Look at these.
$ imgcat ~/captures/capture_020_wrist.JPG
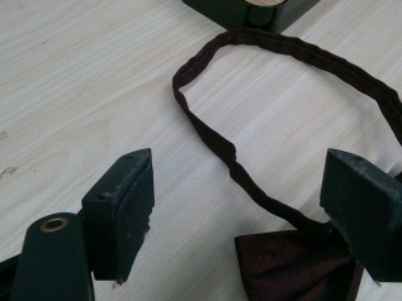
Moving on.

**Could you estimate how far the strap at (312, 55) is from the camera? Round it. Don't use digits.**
nineteen centimetres

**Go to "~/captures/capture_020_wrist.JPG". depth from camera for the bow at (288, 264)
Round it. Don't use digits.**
thirteen centimetres

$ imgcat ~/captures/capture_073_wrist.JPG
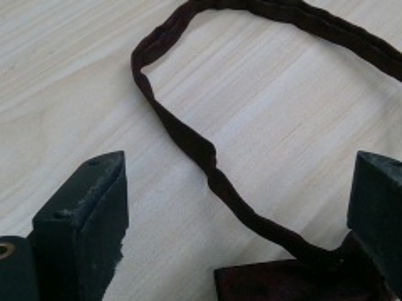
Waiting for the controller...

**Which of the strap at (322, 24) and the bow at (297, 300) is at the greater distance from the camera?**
the strap

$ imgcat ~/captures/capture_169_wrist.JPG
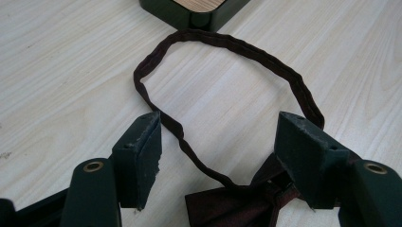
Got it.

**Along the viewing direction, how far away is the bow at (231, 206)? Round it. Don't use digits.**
thirteen centimetres

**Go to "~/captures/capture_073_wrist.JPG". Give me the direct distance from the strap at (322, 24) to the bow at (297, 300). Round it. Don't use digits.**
fourteen centimetres

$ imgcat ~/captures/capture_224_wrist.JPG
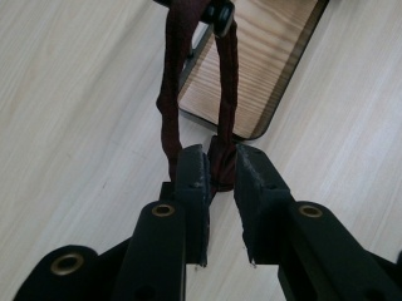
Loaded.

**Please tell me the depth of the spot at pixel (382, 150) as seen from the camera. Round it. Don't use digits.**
twenty-eight centimetres

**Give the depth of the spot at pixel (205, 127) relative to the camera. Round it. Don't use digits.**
twenty-nine centimetres

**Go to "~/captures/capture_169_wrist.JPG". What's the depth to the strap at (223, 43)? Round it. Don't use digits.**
nineteen centimetres

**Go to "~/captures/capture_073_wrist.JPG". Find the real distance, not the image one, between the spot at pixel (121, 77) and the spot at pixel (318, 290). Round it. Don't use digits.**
thirteen centimetres

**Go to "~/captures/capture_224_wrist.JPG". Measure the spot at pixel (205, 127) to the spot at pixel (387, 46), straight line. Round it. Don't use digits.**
twenty-one centimetres

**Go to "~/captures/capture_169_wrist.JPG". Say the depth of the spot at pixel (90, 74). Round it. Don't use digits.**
eighteen centimetres

